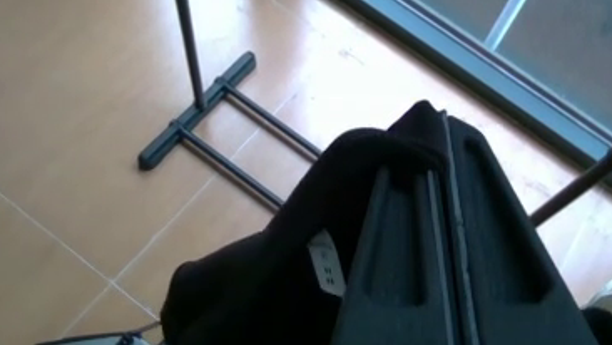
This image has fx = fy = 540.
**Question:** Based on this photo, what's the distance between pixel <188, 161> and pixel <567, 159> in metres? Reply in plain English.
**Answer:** Pixel <188, 161> and pixel <567, 159> are 0.98m apart.

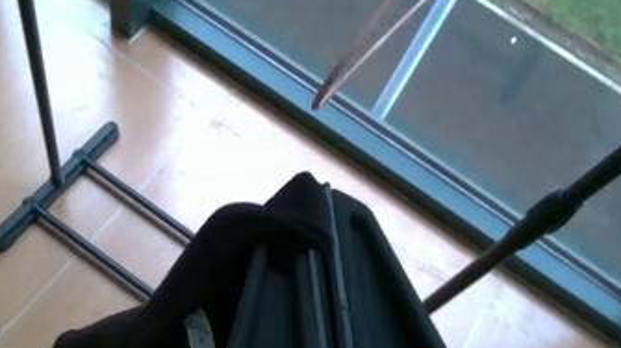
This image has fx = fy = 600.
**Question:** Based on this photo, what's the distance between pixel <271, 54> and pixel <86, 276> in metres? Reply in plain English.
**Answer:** Pixel <271, 54> and pixel <86, 276> are 0.73m apart.

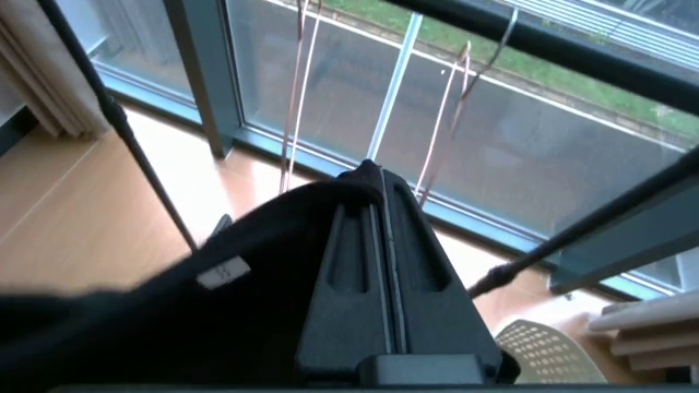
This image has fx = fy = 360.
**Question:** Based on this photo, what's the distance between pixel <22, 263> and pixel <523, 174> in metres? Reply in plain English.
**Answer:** Pixel <22, 263> and pixel <523, 174> are 1.76m apart.

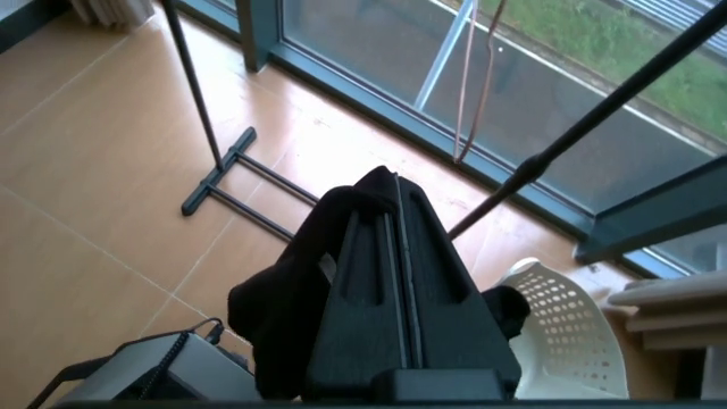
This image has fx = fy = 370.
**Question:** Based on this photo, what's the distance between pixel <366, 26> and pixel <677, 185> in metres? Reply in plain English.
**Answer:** Pixel <366, 26> and pixel <677, 185> are 1.12m apart.

